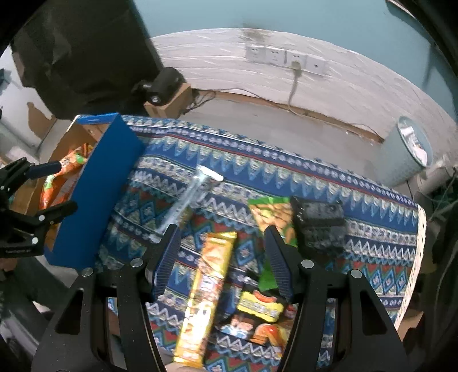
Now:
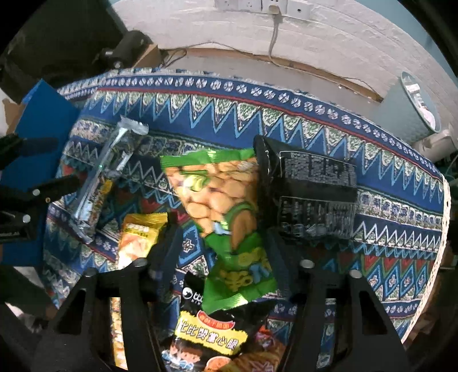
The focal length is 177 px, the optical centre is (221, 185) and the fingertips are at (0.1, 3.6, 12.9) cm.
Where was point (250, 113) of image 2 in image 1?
[286, 174]
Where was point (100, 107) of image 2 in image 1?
[173, 150]
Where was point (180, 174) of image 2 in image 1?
[258, 209]
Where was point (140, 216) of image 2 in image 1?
[215, 233]
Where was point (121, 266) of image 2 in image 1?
[202, 267]
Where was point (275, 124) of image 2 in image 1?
[300, 181]
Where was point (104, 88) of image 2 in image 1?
[176, 135]
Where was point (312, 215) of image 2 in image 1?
[323, 236]
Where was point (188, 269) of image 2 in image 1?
[245, 268]
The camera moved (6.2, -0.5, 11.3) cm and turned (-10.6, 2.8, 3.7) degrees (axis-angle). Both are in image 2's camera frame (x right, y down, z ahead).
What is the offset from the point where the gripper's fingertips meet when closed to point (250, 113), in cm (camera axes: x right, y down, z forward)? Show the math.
Match in image 1: (286, 174)
Lens distortion: too large to triangulate
Depth by eye ≈ 16.1 cm
Right of the camera ≈ 2.8 cm
Down from the camera ≈ -7.0 cm
Offset = (right, down, depth) - fingertips = (2.8, -7.0, 16.1) - (0.1, 3.6, 12.9) = (2.7, -10.6, 3.2) cm
If I closed now, would that point be between the fingertips? no
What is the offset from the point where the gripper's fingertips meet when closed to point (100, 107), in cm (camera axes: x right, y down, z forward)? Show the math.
Match in image 1: (173, 150)
Lens distortion: too large to triangulate
Depth by eye ≈ 19.0 cm
Right of the camera ≈ -17.4 cm
Down from the camera ≈ -11.2 cm
Offset = (right, down, depth) - fingertips = (-17.4, -11.2, 19.0) - (0.1, 3.6, 12.9) = (-17.5, -14.8, 6.1) cm
If I closed now, would that point be between the fingertips? no
